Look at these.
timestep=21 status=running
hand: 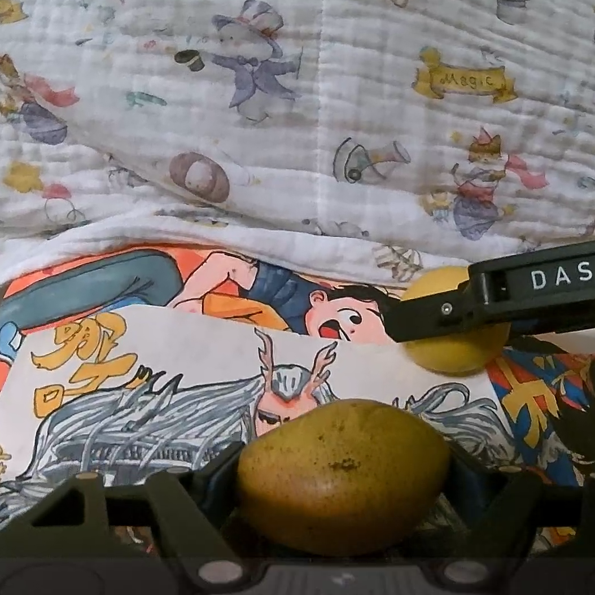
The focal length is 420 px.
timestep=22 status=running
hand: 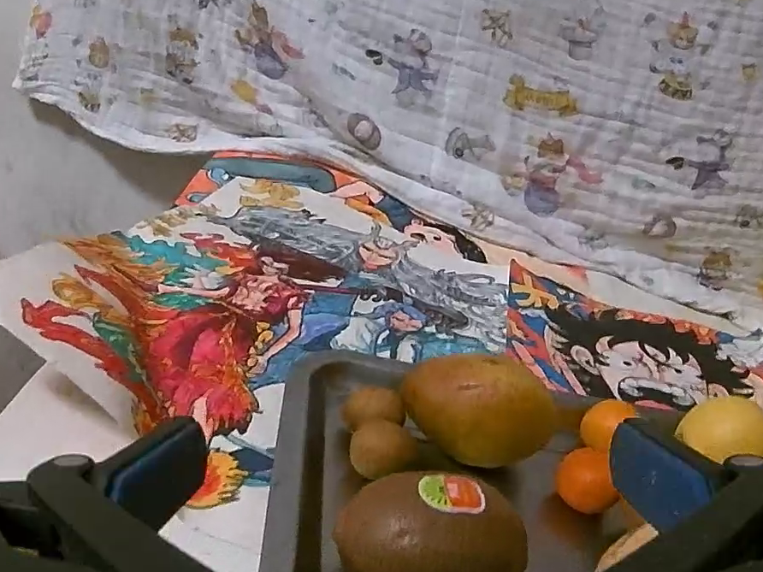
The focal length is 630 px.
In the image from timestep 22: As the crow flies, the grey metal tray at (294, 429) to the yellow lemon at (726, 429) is 23.7 cm.
